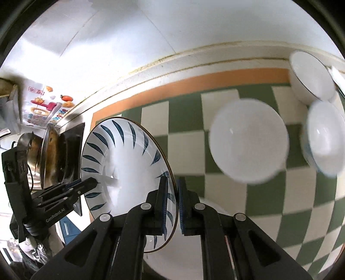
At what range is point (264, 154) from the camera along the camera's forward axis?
0.473 ft

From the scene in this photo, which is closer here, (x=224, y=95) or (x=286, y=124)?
(x=286, y=124)

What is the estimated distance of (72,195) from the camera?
140mm

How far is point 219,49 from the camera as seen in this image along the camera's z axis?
0.21 meters

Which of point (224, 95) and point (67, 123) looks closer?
point (224, 95)

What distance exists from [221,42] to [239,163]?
237mm

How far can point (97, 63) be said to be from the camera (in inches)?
9.69

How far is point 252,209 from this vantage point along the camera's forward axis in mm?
178

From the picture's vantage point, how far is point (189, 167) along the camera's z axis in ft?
0.79

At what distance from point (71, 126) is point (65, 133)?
0.300 feet

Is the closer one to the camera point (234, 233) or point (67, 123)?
point (234, 233)

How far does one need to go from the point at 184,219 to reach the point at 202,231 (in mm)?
13

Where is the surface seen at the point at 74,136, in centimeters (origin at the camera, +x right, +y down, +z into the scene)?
(-46.2, -4.7, 50.1)

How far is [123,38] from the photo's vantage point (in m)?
0.19

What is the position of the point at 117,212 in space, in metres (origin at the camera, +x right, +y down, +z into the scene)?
(-0.082, 0.098, 0.170)

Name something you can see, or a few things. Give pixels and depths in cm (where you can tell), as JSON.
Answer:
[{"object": "blue-trimmed bowl", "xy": [323, 136]}, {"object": "large bowl", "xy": [248, 142], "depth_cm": 15.7}]

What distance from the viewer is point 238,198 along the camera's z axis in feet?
0.63

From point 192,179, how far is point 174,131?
10.0 cm
